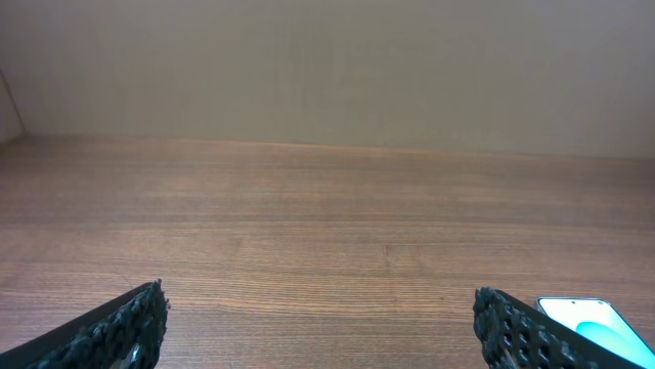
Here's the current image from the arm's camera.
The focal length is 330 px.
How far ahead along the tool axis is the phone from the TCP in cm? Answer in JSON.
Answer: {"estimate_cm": 15.1}
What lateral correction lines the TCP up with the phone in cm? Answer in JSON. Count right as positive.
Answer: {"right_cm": 24.3}
